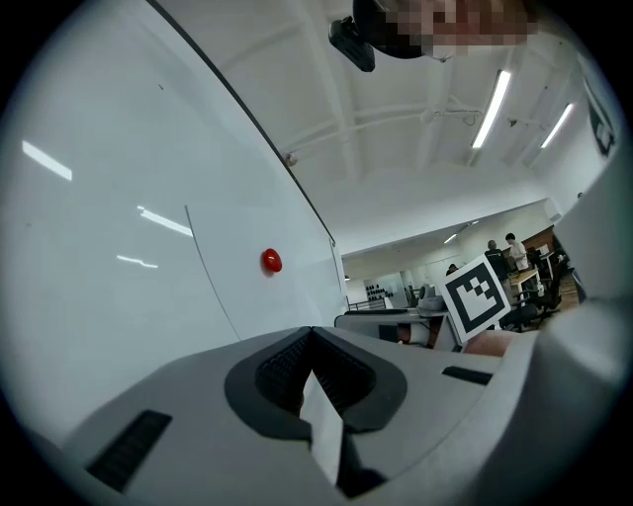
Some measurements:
(1) camera to the point at (408, 230) distance pls
[m] Round it.
Solution: around 2.7 m
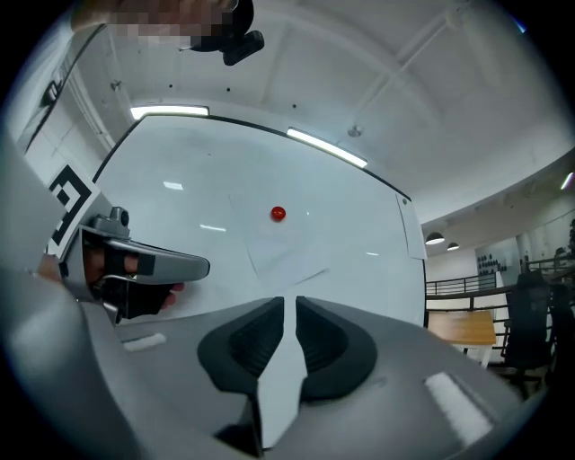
(2) camera to the point at (222, 165) distance pls
[m] Round it.
Solution: around 0.3 m
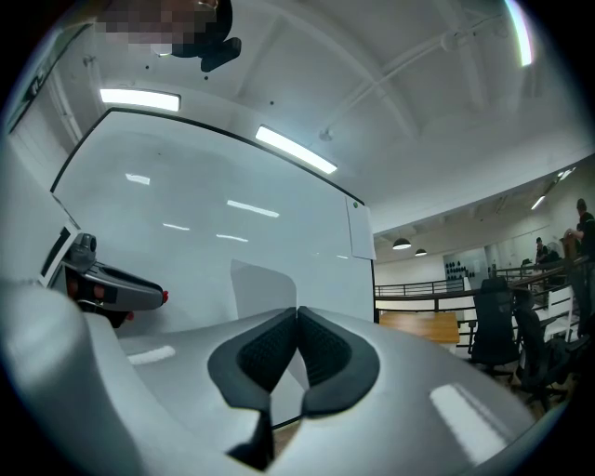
(3) camera to the point at (328, 241) distance pls
[m] Round it.
Solution: around 0.5 m
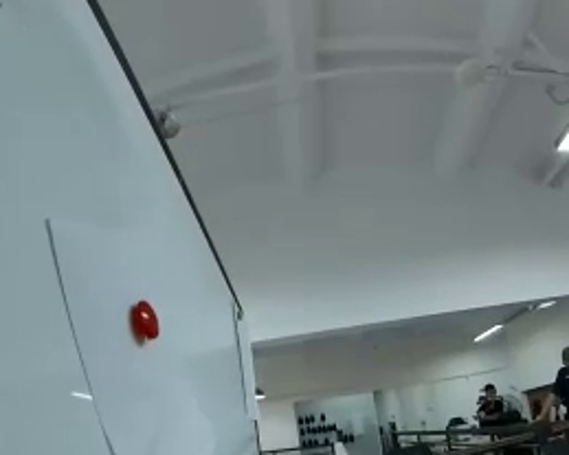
(4) camera to the point at (310, 328) distance pls
[m] Round it.
Solution: around 3.0 m
